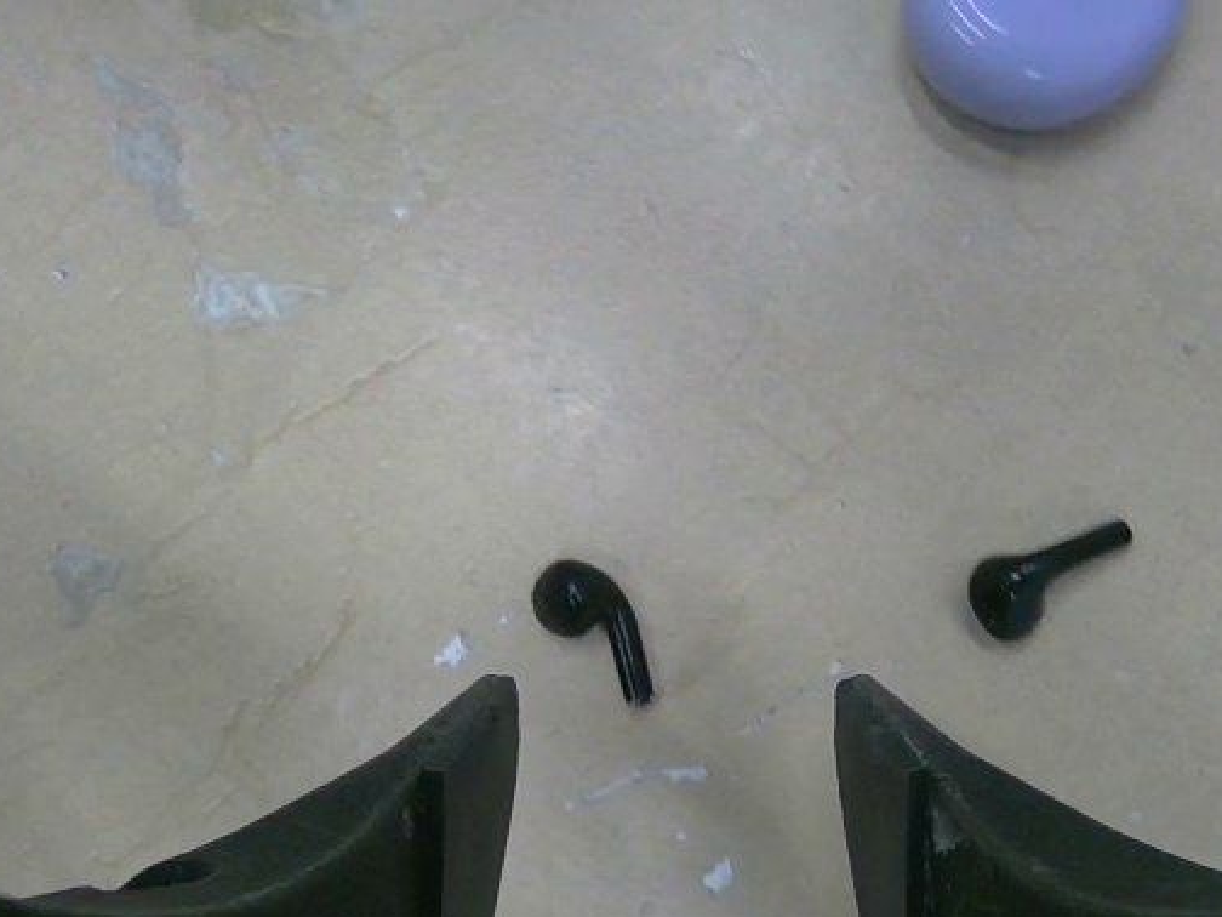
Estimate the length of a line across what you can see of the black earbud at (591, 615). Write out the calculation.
Actual size ≈ 2.8 cm
Edge pixels: (543, 572), (649, 668)
Apparent size = √((649 − 543)² + (668 − 572)²) = 143 px
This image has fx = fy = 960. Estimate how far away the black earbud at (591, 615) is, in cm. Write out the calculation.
Depth = focal length × actual size ÷ apparent size = 960 × 2.8 ÷ 143 = 18.8 cm
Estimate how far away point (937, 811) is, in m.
0.09
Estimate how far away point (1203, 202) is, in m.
0.18
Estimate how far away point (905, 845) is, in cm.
10.3
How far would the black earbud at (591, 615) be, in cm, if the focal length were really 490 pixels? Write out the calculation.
Depth = focal length × actual size ÷ apparent size = 490 × 2.8 ÷ 143 = 9.6 cm
